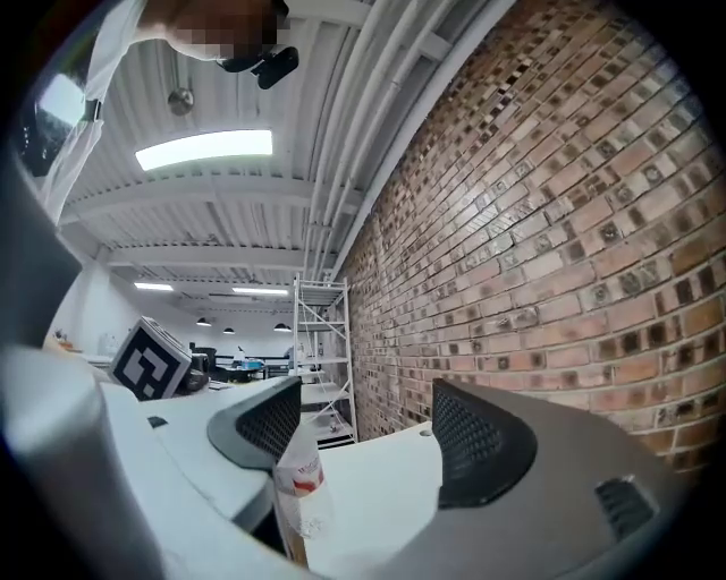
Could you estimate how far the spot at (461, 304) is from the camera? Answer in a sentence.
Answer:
It's 2.0 ft away.
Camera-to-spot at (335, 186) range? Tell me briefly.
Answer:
Estimated at 4.5 ft.
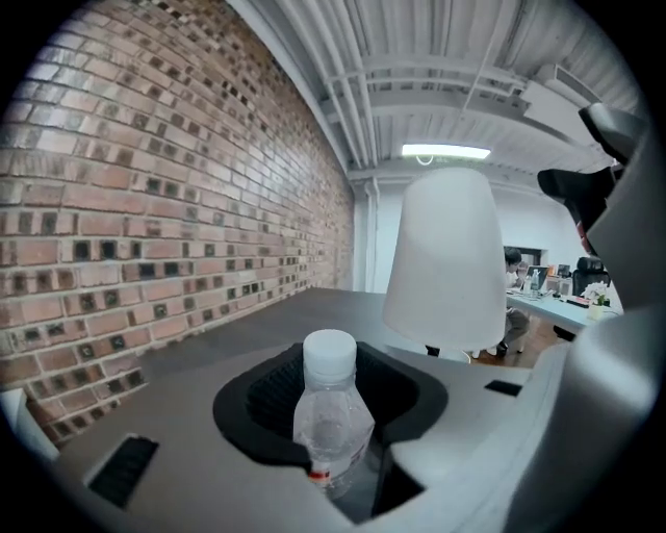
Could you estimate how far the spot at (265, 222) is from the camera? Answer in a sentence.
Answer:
It's 2.6 ft away.
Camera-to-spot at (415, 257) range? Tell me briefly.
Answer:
Estimated at 0.5 ft.
